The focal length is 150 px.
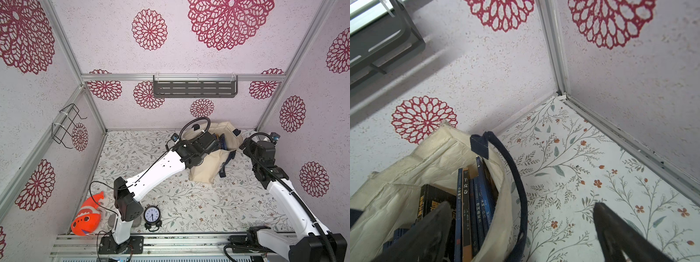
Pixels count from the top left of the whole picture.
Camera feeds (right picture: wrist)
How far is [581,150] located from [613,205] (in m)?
0.13

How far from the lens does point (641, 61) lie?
0.28m

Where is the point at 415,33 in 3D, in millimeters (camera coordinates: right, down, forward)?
(-196, -163, 256)

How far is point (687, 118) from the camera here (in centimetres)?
26.7

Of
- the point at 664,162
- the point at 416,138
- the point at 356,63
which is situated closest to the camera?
the point at 356,63

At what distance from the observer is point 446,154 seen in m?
0.30

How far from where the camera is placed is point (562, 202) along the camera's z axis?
13.39 inches

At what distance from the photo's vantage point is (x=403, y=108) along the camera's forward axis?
40.4cm

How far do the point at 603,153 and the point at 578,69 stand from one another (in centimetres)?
25.3

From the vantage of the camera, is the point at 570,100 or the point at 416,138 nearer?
the point at 416,138

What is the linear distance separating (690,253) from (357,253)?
538 mm

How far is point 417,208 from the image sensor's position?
0.32 meters

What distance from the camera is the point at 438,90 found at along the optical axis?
1.377 feet

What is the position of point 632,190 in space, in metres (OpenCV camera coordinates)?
(0.220, 0.114, 0.306)

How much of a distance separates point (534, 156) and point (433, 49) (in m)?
0.38

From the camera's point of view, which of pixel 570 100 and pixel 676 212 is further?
pixel 570 100

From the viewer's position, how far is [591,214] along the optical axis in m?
0.31
